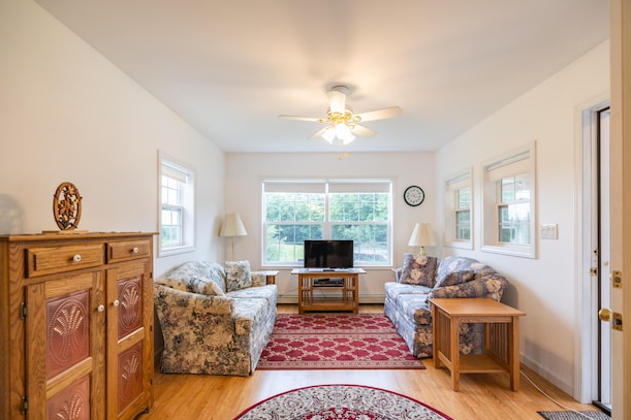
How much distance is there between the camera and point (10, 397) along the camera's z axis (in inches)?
51.8

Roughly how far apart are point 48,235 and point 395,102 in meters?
2.94

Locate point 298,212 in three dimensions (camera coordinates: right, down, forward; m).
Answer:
(-0.28, 0.04, 5.83)

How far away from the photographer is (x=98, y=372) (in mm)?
1794

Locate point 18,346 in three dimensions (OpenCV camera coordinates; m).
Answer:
(-1.17, 0.54, 1.34)

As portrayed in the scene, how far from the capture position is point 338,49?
7.56ft

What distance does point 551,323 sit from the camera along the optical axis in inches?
107

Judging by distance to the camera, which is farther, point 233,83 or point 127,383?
point 233,83

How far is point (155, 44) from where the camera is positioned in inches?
89.8

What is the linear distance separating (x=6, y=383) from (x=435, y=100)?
3548 mm

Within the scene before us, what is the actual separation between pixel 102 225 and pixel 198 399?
4.84ft

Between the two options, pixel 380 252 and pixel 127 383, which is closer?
pixel 127 383

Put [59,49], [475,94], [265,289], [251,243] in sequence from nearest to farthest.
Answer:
[59,49], [475,94], [265,289], [251,243]

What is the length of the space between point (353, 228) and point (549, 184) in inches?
131

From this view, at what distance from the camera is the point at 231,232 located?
16.9 ft

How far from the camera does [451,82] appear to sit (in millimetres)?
2848

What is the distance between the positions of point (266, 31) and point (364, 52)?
688mm

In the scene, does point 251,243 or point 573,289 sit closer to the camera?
point 573,289

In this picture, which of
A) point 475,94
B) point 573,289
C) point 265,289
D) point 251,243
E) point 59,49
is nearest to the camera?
point 59,49

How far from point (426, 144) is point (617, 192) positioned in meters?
4.21

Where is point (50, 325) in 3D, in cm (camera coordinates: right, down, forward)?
(-117, 51, 150)

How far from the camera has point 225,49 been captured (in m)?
2.33

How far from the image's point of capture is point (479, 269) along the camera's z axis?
348cm
